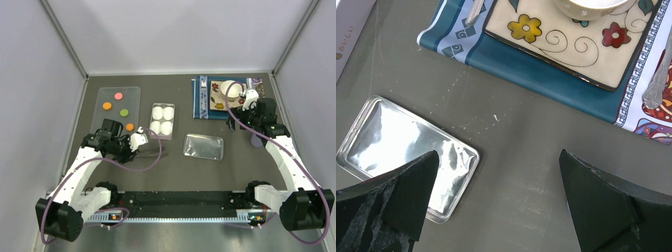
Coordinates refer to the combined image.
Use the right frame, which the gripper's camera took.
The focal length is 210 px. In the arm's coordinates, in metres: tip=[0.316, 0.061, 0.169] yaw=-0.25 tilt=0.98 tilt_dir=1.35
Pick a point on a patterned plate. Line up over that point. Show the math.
Patterned plate: pixel (572, 47)
Spot straight below the gripper: (504, 152)
Error right in the image ≈ 0.100 m
Error up in the image ≈ 0.151 m
Image right, in the arm's axes = (cos(yaw), sin(yaw)) = (cos(-0.25), sin(-0.25)) = (0.969, -0.247)
Image up, in the arm's axes = (-sin(yaw), cos(yaw)) = (0.247, 0.969)
Move = error right × image right + error up × image up = 0.100 × (0.969, -0.247) + 0.151 × (0.247, 0.969) = (0.134, 0.122) m
Goal = tip + move = (0.316, 0.061) + (0.134, 0.122) = (0.450, 0.183) m
Distance to move = √(0.134² + 0.122²) = 0.181 m
Lined up before moving (within 0.02 m)? 0.181 ≥ 0.02, so no
